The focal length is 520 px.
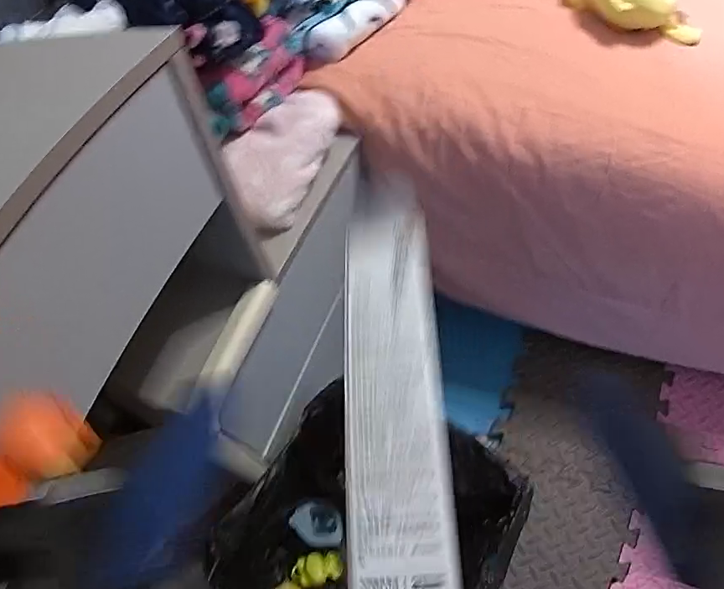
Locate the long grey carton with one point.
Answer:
[397, 432]

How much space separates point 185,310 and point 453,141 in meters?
0.42

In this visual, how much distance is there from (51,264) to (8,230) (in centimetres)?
4.6

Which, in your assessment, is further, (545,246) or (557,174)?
(545,246)

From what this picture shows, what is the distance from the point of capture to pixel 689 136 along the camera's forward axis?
595mm

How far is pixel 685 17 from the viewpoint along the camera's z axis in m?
0.77

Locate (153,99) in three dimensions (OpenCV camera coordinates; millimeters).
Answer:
(-159, -141, 345)

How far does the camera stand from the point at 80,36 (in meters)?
0.38

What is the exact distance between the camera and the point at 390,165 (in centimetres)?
73.7

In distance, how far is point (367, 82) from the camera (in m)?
0.72

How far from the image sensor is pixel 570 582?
0.70m

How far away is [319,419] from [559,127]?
53.4cm

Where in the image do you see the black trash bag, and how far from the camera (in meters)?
(271,516), 0.704 meters

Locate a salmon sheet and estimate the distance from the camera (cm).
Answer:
(657, 147), 59.8 cm

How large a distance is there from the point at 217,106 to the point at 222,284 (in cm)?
23.3

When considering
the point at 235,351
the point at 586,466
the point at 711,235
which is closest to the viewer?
the point at 235,351

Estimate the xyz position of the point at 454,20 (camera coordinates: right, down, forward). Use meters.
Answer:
(0.156, -0.473, 0.796)

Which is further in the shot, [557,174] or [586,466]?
[586,466]

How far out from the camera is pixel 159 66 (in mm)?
339

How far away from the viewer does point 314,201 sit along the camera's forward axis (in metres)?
0.67
